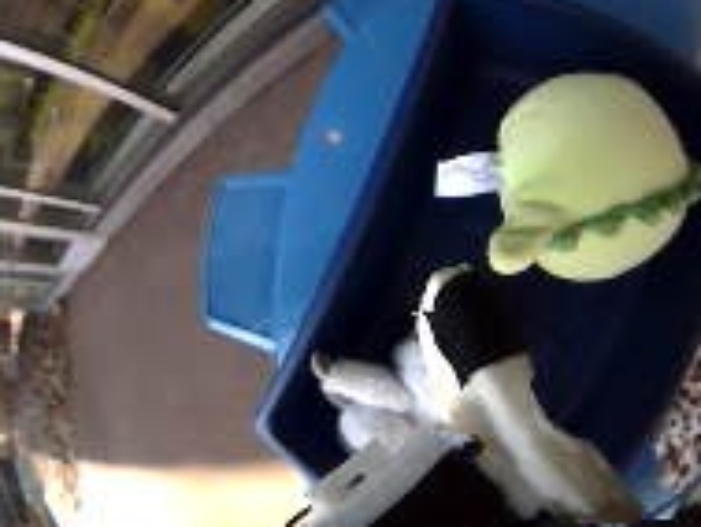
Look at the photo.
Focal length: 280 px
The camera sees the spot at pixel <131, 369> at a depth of five feet.
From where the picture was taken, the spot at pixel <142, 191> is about five feet away.
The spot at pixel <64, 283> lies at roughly seven feet from the camera.
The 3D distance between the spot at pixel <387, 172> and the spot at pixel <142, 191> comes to seven feet.
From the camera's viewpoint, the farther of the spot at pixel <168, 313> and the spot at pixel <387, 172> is the spot at pixel <168, 313>.
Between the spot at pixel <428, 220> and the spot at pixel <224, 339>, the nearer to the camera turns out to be the spot at pixel <428, 220>.
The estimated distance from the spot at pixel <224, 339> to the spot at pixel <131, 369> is four feet.
